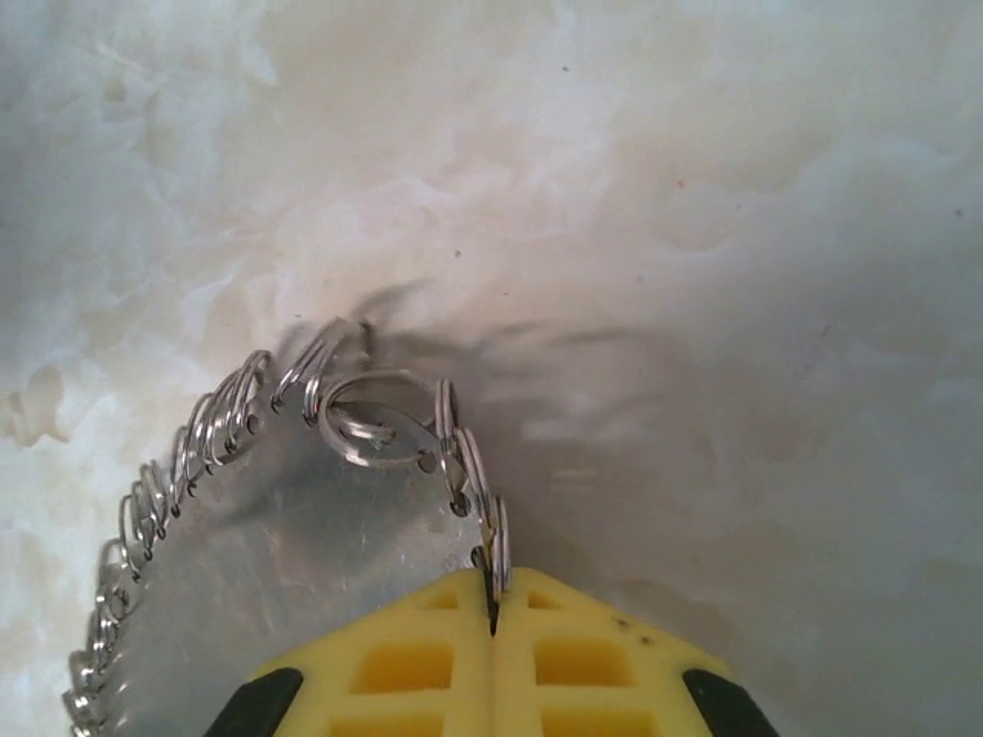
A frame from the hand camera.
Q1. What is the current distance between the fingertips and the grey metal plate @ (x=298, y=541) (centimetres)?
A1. 6.4

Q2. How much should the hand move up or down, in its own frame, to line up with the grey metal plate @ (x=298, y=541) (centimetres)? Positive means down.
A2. 2.3

